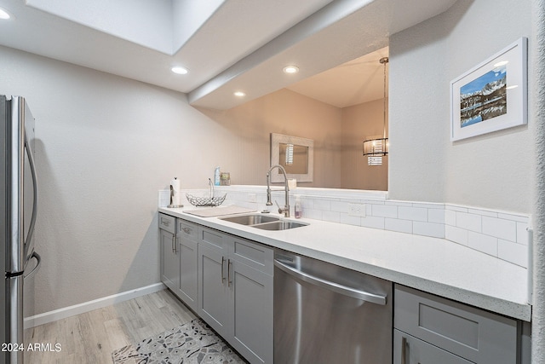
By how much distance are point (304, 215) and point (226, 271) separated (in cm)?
79

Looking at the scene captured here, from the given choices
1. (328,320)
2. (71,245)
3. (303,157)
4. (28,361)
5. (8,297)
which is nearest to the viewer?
(328,320)

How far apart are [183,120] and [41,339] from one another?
241 centimetres

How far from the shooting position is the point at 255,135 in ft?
12.3

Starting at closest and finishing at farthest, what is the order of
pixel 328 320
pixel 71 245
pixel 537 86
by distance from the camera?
pixel 537 86
pixel 328 320
pixel 71 245

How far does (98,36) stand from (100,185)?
1.36 metres

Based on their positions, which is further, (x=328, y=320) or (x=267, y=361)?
(x=267, y=361)

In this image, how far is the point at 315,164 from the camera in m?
4.61

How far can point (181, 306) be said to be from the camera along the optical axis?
97.8 inches

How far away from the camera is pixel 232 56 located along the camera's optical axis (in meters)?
2.17

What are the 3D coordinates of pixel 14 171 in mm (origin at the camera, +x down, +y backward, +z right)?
(-55, -1322, -1387)

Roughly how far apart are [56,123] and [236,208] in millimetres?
1834

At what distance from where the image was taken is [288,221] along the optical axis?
203 cm

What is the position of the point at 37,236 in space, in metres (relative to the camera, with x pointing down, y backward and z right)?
(0.48, -2.15, -2.06)

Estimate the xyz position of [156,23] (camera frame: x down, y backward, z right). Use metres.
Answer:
(-1.33, -2.06, -0.97)

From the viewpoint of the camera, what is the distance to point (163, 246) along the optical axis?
2.78m

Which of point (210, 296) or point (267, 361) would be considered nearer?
point (267, 361)

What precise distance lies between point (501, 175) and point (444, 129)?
46 centimetres

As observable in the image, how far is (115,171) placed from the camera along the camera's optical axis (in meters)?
2.56

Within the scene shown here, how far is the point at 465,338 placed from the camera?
29.0 inches

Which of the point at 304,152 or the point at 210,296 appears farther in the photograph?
the point at 304,152

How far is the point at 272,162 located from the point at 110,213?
2247 mm

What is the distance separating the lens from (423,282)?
2.65 ft
